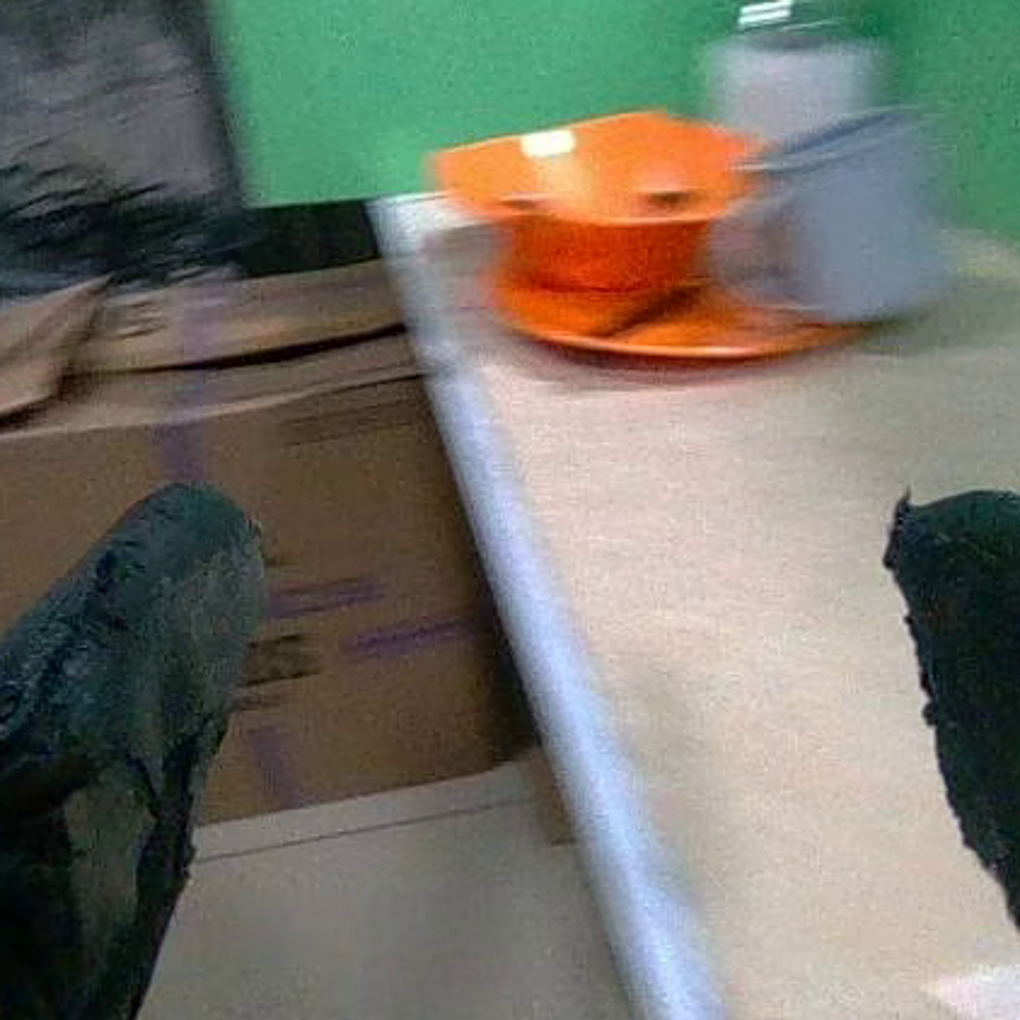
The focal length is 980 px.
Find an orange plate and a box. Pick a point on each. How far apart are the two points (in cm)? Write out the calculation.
Orange plate: pixel (697, 322), depth: about 44.1 cm
Box: pixel (10, 460), depth: about 82.2 cm
Difference across the image: about 50.8 cm
Depth difference = 82.2 - 44.1 = 38.1 cm
Straight-line distance = sqrt(difference across the image^2 + depth difference^2) = sqrt(50.8^2 + 38.1^2) = 63.5 cm
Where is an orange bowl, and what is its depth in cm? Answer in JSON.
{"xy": [574, 177], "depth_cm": 58.4}
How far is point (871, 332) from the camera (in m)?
0.432
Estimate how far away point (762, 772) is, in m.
0.226
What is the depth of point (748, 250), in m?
0.426
